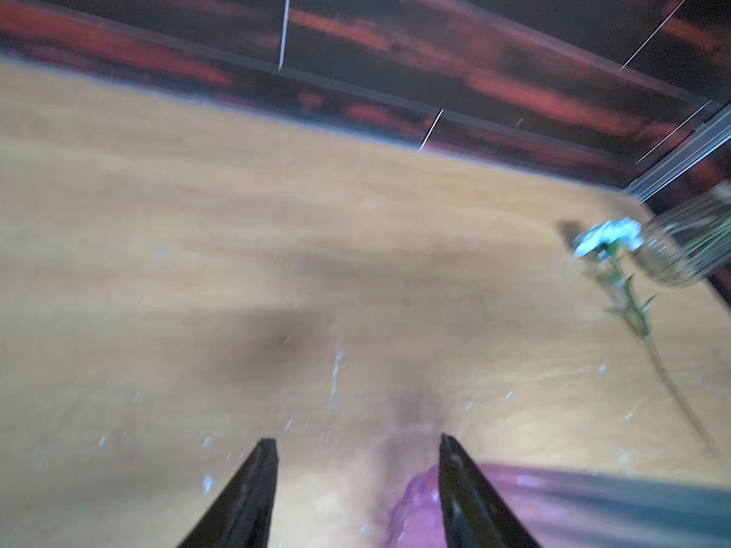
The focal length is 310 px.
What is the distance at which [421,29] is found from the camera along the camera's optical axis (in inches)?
13.77

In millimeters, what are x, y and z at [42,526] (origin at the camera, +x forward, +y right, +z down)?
(141, -158, 115)

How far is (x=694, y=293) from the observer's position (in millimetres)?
502

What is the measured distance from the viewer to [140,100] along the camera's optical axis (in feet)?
1.029

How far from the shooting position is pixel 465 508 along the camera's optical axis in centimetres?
7.4

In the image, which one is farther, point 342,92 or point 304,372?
point 342,92

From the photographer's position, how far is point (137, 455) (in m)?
0.167

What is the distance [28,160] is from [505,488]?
1.462ft

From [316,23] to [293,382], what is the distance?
0.336 meters

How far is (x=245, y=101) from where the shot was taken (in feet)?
1.204

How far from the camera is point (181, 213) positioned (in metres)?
0.258

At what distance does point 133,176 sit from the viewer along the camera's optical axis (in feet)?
0.860

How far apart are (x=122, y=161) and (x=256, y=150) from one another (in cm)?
12.4

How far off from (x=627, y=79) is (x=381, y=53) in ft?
1.197

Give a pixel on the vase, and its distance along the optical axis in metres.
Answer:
[415,513], 0.203 metres

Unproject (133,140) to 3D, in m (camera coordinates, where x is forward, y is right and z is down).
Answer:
(0.283, -0.221, -0.118)

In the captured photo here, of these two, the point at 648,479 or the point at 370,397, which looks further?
the point at 648,479

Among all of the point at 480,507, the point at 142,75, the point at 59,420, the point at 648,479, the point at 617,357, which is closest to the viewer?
the point at 480,507
